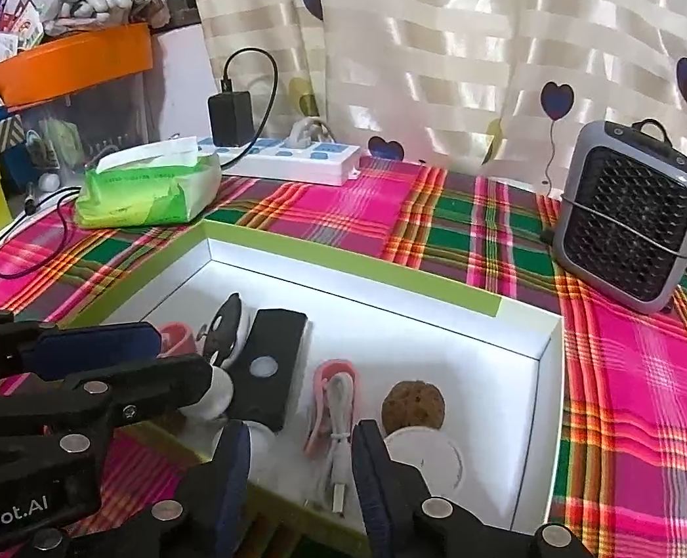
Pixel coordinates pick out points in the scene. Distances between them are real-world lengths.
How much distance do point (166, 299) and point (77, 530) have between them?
0.535 ft

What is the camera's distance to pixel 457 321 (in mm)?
229

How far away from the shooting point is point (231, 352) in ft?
0.602

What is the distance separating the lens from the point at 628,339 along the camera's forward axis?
9.60 inches

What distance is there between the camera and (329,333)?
9.15 inches

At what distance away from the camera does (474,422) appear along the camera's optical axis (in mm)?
184

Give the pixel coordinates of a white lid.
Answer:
(424, 459)

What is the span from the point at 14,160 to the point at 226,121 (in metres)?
0.359

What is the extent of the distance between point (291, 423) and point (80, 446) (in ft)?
0.406

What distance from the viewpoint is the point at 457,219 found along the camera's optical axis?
36.6 cm

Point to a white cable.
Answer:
[337,442]

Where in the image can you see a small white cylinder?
(260, 449)

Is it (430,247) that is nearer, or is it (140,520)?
(140,520)

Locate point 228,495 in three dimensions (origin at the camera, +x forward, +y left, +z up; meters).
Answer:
(0.078, 0.025, -0.048)

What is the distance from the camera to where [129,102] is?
51.3 cm

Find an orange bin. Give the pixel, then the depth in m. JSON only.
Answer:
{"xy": [77, 62], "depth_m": 0.374}

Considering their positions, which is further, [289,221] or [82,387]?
[289,221]

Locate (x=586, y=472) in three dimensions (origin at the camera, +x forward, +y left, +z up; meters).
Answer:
(0.159, -0.126, -0.091)

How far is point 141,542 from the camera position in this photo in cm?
5.5

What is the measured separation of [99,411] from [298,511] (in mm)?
73

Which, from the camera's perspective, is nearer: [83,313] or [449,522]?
[449,522]
